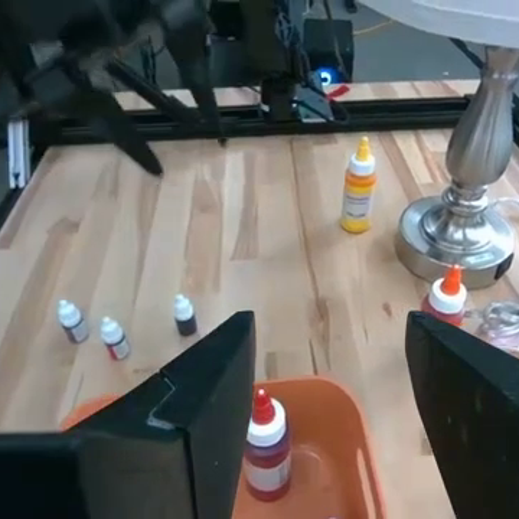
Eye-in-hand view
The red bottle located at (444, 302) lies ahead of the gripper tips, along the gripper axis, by 0.24 m.
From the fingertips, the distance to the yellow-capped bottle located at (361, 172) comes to 0.42 m.
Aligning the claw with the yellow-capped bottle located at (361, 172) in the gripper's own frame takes 0.06 m to the right and 0.04 m down.
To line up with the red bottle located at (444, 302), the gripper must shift right.
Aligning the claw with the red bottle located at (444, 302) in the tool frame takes 0.11 m to the right and 0.11 m down.
